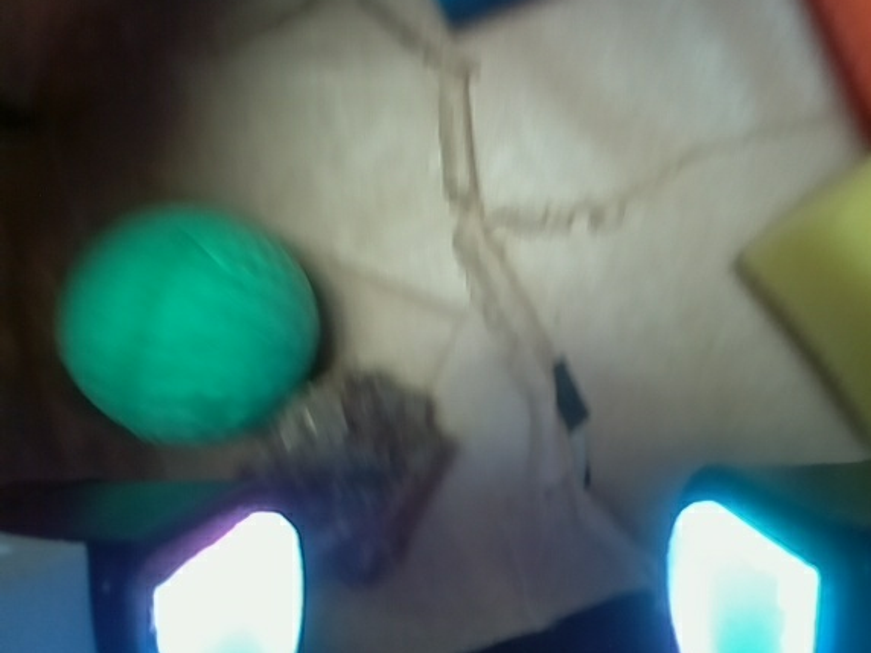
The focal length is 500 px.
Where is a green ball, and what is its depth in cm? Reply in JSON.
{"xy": [188, 321], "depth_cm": 7.2}
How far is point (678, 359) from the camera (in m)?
0.100
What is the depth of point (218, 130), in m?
0.106
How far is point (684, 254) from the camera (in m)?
0.098
